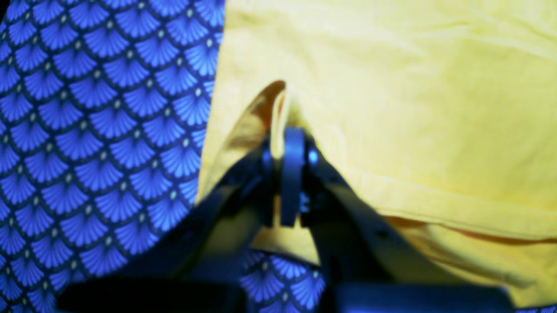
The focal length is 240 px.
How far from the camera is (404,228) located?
0.168 meters

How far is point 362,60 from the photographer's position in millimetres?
187

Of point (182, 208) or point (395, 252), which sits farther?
point (182, 208)

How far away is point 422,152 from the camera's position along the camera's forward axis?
188 mm

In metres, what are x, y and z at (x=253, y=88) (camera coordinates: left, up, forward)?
(0.023, 0.054, 0.182)

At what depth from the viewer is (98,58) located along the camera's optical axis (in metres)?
0.176

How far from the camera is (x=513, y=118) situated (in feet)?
0.632

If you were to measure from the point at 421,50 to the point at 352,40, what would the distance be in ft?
0.187

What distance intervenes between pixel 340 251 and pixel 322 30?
0.566 ft

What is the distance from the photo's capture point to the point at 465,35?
0.637 ft

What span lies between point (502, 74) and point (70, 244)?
1.191 feet

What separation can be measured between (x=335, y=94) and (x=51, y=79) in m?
0.214

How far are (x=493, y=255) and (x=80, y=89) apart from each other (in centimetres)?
32.6

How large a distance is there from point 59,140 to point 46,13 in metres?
0.098

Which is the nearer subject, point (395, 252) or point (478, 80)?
point (395, 252)

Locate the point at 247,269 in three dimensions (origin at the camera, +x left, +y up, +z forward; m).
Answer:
(0.027, -0.083, 0.178)

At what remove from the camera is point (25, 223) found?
6.60 inches

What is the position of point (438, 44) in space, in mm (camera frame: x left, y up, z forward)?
(-127, 94, 192)

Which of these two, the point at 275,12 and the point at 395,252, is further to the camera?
the point at 275,12

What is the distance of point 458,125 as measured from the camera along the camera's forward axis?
19.0 centimetres

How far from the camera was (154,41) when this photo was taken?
181 mm
